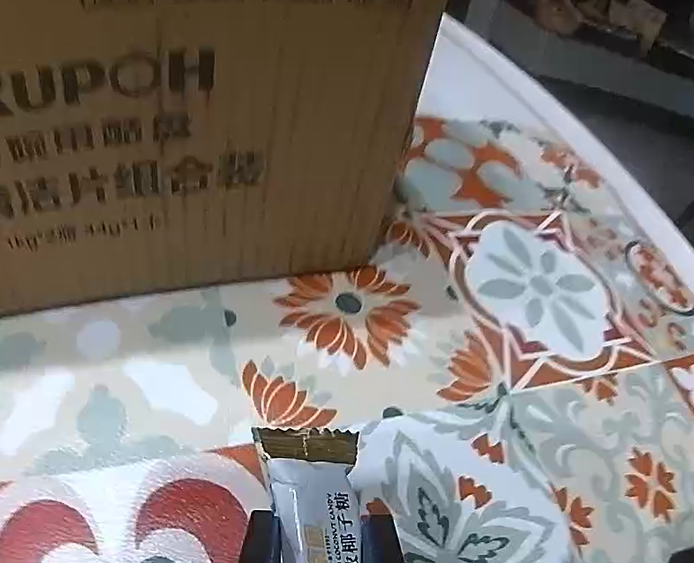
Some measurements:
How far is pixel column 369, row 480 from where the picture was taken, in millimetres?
155 mm
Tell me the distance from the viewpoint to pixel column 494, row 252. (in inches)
9.6 in
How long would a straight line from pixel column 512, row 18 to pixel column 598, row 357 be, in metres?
2.287 m
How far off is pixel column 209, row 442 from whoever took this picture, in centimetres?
15.5 cm
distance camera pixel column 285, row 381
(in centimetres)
17.5 cm
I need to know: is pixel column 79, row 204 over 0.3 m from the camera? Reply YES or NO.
NO
